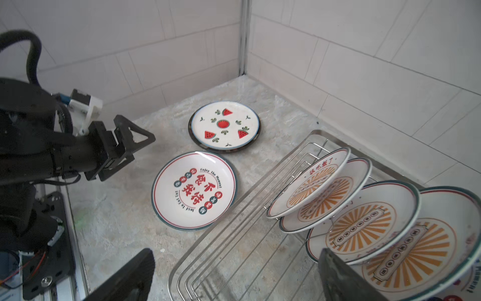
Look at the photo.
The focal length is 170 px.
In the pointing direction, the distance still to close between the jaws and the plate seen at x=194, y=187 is 28.5 centimetres.
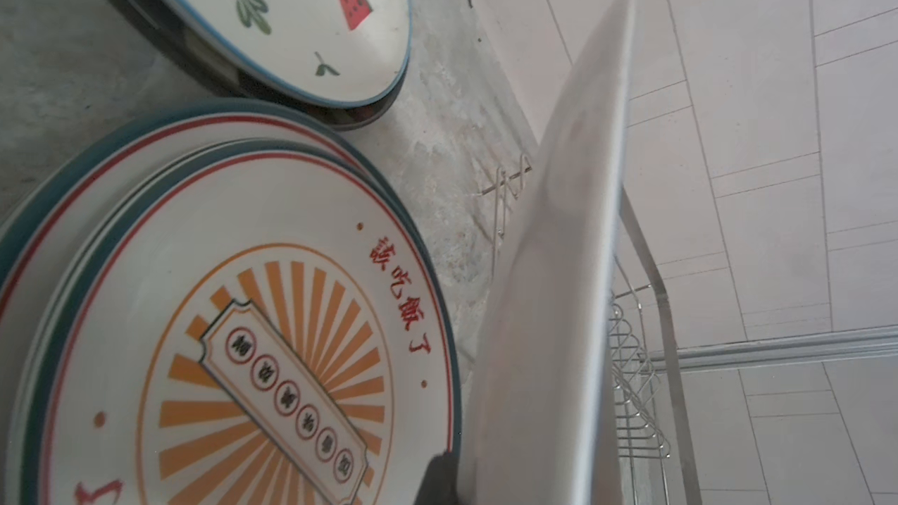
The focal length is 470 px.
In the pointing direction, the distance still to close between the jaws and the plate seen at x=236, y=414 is 4.9 centimetres.
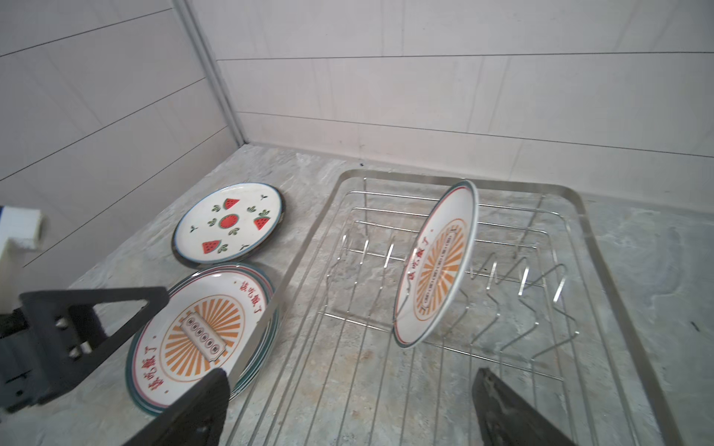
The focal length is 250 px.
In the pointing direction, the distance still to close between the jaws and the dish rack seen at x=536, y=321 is 17.8 centimetres.
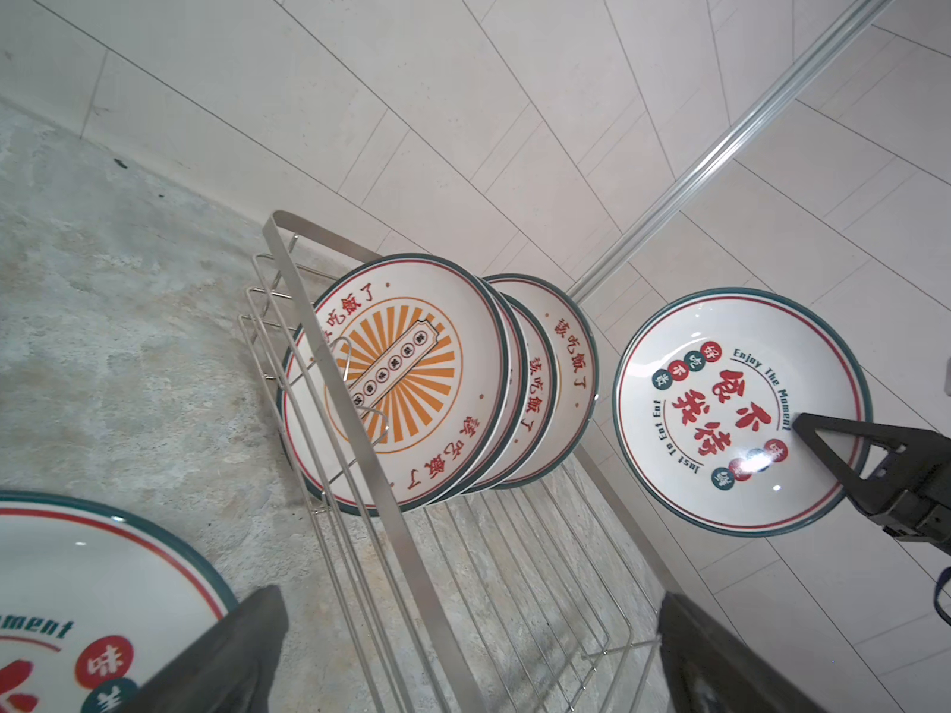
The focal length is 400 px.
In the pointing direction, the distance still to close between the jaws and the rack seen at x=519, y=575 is 22.1 centimetres.
